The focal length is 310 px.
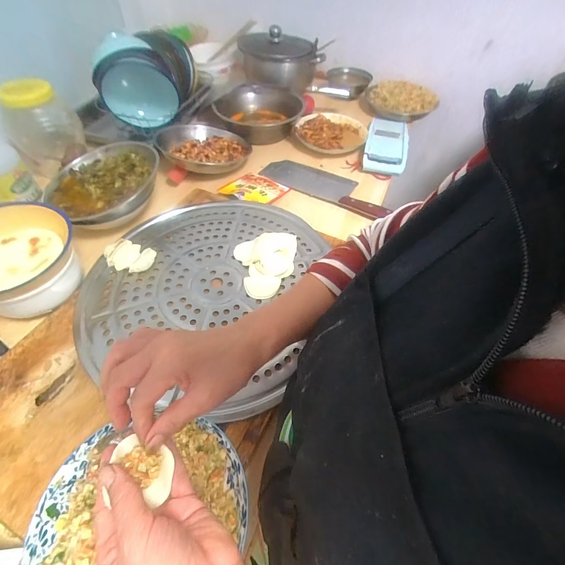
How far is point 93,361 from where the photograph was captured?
429 mm

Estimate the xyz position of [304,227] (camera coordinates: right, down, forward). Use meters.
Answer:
(0.044, -0.107, 0.600)

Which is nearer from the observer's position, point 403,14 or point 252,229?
point 252,229

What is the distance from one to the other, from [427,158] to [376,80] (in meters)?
0.37

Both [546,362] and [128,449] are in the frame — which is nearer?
[546,362]

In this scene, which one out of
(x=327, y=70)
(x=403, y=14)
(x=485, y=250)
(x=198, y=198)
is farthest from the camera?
(x=327, y=70)

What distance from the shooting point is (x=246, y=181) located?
0.72m

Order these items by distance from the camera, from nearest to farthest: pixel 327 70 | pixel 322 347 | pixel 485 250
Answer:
pixel 485 250 → pixel 322 347 → pixel 327 70

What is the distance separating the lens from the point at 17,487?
342 mm

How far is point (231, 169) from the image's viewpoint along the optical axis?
28.61 inches

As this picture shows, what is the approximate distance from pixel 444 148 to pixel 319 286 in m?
1.12

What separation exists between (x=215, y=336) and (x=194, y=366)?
0.108 ft

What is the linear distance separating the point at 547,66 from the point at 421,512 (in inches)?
46.83

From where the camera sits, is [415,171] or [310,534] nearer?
[310,534]

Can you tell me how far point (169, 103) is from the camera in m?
0.83

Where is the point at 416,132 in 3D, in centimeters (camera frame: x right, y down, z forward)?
(46.0, -51.6, 105.8)

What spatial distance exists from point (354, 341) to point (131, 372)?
0.18 meters

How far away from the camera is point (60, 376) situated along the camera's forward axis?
1.378 ft

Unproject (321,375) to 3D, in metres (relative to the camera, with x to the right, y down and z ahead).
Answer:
(0.028, 0.066, 0.221)

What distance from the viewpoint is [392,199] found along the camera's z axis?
1250 millimetres

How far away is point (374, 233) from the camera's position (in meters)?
0.35

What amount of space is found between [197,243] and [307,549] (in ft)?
1.56

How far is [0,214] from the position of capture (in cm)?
47.7
